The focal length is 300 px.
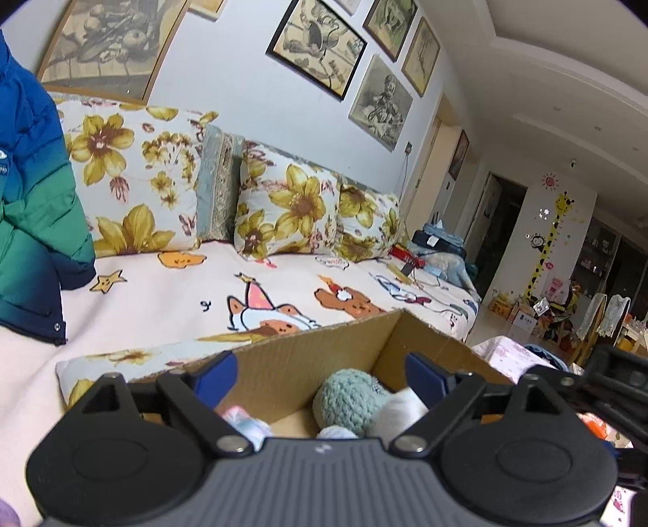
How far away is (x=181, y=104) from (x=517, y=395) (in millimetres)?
961

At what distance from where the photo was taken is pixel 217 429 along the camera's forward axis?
0.212ft

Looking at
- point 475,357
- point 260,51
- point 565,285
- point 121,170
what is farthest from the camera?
point 565,285

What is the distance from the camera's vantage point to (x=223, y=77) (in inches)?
29.33

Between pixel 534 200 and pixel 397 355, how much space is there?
11.917 ft

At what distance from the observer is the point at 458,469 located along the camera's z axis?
0.05 m

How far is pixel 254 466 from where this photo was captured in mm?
52

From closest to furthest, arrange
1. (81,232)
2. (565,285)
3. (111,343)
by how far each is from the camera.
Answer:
(111,343), (81,232), (565,285)

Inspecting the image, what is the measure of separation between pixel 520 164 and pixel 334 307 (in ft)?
11.31

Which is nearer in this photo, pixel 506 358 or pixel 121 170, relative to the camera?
pixel 121 170

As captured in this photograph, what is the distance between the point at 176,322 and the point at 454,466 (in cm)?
45.1

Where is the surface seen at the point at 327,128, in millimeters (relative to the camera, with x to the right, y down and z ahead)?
(26, -668, 1179)

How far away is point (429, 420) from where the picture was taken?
69mm

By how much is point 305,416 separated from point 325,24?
1293mm

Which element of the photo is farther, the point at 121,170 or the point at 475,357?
the point at 121,170

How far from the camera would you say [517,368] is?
55.6 cm

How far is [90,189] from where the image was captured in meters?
0.41

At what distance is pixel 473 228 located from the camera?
342.0 centimetres

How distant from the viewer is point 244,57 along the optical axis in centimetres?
75.1

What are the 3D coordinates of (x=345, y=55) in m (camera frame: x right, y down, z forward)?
(0.100, -0.977, 1.022)

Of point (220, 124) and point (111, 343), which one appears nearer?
point (111, 343)

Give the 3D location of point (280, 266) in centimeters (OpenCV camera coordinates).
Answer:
(-11.2, -4.8, 81.3)

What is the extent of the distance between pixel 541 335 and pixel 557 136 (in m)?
2.12
